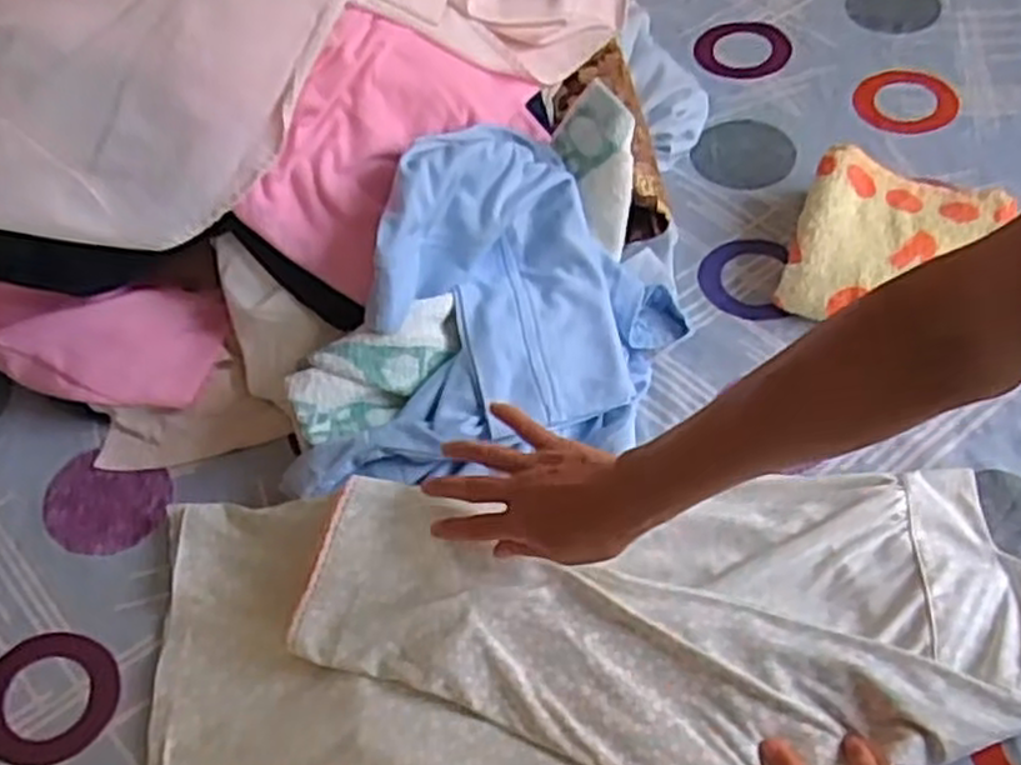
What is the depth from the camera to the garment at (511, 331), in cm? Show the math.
Edges: (285, 489), (664, 241)
Actual size parallel to the image plane ≈ 32.4 cm
Size in the image = √((664 − 285)² + (489 − 241)²) = 453 px
Focal length ≈ 900 px
Depth = focal length × actual size ÷ size in the image = 900 × 32.4 ÷ 453 = 64.4 cm
